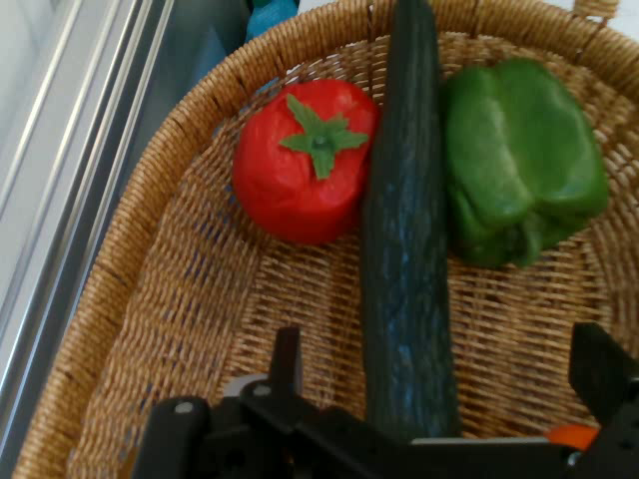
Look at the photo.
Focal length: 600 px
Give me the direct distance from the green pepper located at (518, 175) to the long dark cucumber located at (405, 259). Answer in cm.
5.9 centimetres
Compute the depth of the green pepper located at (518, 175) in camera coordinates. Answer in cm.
24.0 centimetres
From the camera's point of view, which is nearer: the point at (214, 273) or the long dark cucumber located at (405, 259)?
The long dark cucumber located at (405, 259)
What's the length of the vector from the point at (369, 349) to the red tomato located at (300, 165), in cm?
8.2 centimetres
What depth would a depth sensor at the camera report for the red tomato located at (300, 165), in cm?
25.3 centimetres
